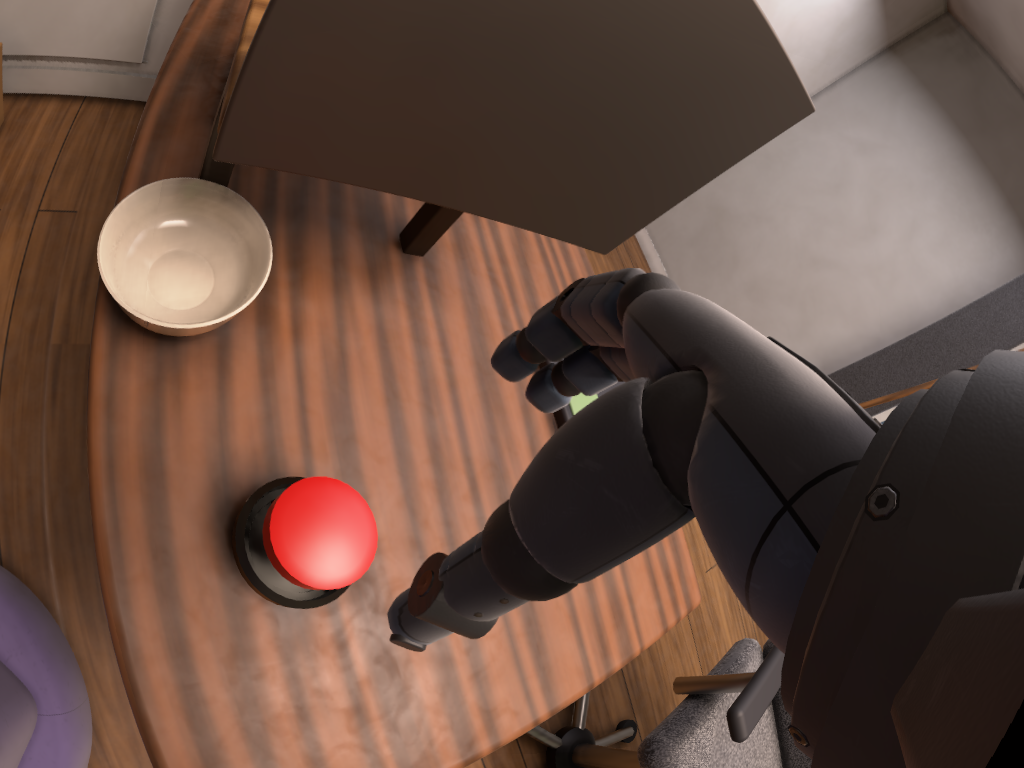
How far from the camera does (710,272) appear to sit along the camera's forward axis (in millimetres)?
2627

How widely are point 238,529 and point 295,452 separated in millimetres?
88

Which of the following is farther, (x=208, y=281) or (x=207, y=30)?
(x=207, y=30)

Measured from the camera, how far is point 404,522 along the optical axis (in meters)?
0.394

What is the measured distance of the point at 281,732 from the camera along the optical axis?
0.249 meters

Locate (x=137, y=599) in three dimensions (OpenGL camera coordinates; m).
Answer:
(-0.257, -0.148, -0.227)

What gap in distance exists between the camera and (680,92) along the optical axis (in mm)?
234

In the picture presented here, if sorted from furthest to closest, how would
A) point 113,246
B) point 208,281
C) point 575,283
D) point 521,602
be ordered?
1. point 208,281
2. point 113,246
3. point 575,283
4. point 521,602

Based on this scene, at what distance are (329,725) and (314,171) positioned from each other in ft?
1.251

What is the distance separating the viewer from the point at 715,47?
0.200m

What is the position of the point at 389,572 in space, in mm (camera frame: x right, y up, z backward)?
(-103, -158, -365)

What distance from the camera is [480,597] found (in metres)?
0.092

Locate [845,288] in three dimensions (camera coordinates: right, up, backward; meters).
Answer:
(1.766, 0.506, -2.025)

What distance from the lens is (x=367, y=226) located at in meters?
0.500

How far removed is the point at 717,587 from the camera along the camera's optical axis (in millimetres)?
2032

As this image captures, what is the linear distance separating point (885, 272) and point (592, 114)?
2.511 m

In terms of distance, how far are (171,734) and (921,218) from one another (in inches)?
116.71

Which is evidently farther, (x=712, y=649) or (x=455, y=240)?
(x=712, y=649)

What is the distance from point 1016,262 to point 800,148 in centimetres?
139.0

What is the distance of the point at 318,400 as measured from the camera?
1.267 ft

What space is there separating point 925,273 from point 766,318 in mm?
970

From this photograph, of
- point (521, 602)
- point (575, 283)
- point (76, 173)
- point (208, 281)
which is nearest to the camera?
point (521, 602)

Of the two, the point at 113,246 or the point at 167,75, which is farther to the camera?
the point at 167,75
